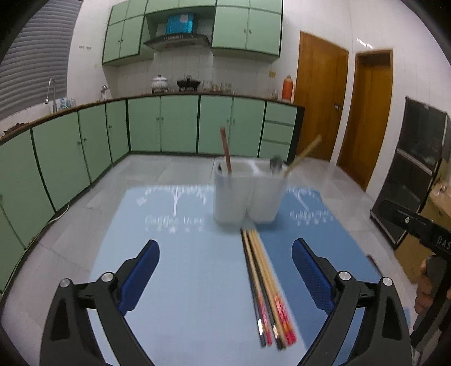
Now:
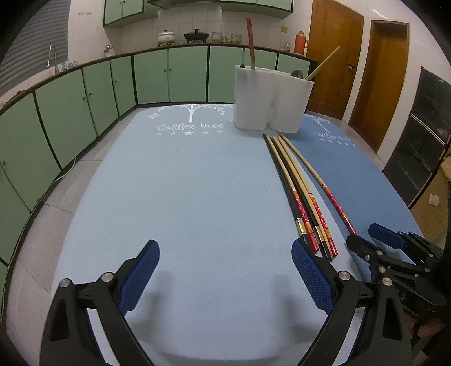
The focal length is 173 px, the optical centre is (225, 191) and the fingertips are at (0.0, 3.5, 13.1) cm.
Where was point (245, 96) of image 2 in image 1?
[222, 198]
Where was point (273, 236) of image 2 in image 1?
[237, 334]
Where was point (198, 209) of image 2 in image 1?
[180, 313]
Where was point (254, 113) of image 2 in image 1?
[231, 211]
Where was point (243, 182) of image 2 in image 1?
[217, 289]
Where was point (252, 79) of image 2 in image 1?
[228, 184]
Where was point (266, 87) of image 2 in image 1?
[242, 188]
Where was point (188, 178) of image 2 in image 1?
[172, 284]
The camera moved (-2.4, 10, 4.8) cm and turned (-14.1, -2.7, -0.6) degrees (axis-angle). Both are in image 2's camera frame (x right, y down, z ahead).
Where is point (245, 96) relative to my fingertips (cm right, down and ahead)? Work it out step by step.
In image 1: (222, 198)
Lens distortion: too large to triangulate
Estimated depth ≈ 27.3 cm
Right of the camera ≈ 3.5 cm
Down from the camera ≈ -16.9 cm
From the fingertips = (right, down, depth) - fingertips = (3.5, -16.9, 27.3) - (0.0, 3.5, 13.1) = (3.5, -20.4, 14.2) cm
If I closed now, would that point be between the fingertips? no
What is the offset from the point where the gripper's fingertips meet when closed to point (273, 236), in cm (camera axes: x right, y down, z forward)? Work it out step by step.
In image 1: (237, 334)
Lens distortion: too large to triangulate
Estimated depth ≈ 16.4 cm
Right of the camera ≈ 4.8 cm
Down from the camera ≈ 4.4 cm
From the fingertips = (right, down, depth) - fingertips = (4.8, 4.4, 16.4) - (0.0, 3.5, 13.1) = (4.8, 0.9, 3.3) cm
If I closed now, would that point be between the fingertips? no
